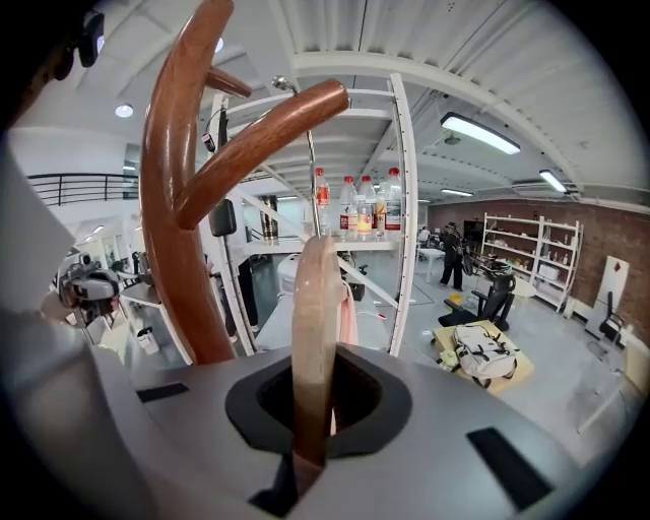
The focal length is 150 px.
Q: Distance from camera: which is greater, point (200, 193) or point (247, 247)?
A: Point (247, 247).
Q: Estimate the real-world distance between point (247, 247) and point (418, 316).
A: 2.849 meters.
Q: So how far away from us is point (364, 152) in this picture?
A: 0.656 meters.
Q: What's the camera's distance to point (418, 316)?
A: 2.375 meters.
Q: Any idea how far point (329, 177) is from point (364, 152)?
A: 0.454 meters.
